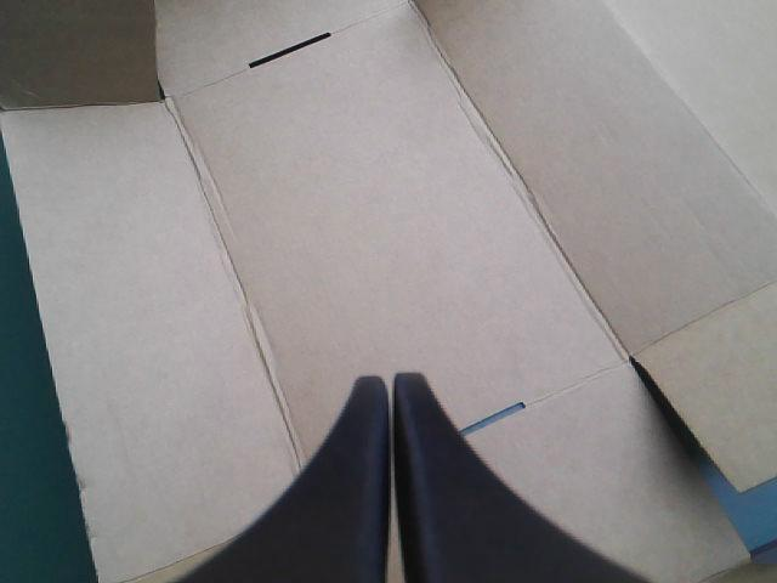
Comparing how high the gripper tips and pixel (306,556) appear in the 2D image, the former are higher.
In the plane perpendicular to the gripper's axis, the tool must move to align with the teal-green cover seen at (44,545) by 169 millimeters to the left and 167 millimeters down.
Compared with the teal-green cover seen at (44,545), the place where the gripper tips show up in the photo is higher.
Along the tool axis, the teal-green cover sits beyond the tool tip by 132 millimeters.
